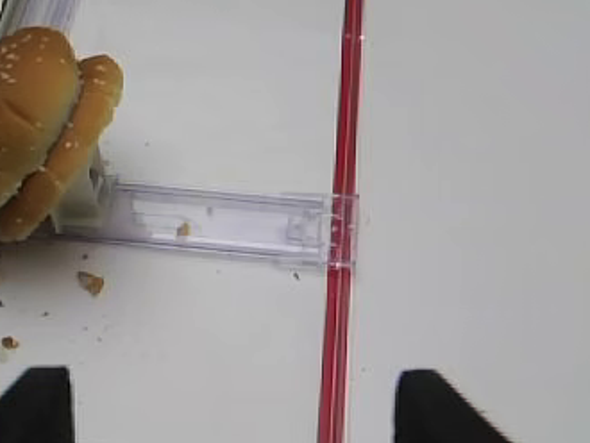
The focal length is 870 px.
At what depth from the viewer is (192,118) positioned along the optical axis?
17.45 inches

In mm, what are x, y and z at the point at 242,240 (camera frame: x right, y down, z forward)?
(-24, 9, 403)

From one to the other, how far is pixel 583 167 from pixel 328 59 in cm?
14.1

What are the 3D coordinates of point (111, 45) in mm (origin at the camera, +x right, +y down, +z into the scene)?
(-100, -96, 470)

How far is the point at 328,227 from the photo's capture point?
0.409 m

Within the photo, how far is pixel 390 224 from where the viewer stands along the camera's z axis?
16.26 inches

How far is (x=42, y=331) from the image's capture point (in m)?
0.370

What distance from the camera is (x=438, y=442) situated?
0.098 metres

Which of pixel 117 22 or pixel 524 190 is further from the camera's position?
pixel 117 22

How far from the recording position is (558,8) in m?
0.504

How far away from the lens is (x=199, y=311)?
381mm

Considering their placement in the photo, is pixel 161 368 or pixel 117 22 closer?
pixel 161 368

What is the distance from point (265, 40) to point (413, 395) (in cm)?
38.9

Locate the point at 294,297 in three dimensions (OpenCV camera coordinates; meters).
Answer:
(-0.001, 0.034, 0.388)

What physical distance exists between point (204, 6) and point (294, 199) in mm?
144

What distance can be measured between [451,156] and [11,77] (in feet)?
0.714

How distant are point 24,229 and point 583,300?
242 millimetres

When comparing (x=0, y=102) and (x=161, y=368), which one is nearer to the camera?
(x=0, y=102)

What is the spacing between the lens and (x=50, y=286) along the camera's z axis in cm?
38.3

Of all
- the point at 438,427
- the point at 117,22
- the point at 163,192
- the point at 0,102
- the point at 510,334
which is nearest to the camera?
the point at 438,427

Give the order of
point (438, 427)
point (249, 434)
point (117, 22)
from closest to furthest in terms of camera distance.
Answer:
point (438, 427) < point (249, 434) < point (117, 22)

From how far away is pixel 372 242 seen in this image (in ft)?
1.334

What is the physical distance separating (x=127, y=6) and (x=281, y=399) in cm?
25.0
